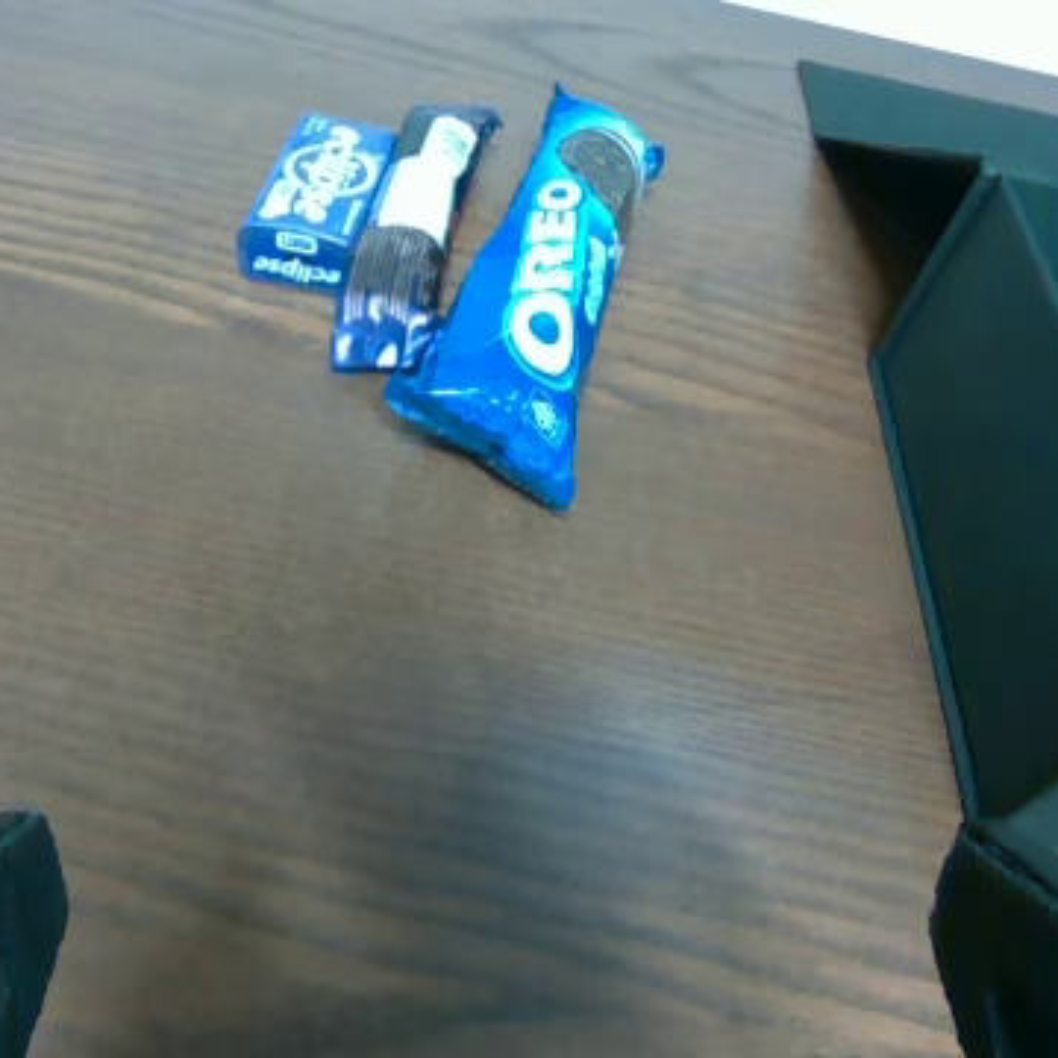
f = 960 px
(1) Would a 7 centimeters slot accommodate the blue Eclipse gum pack located at (x=304, y=221) widthwise? Answer yes or no.
Solution: Yes.
(2) What is the distance between the camera and the blue Eclipse gum pack located at (x=304, y=221)?
Solution: 30.9 centimeters.
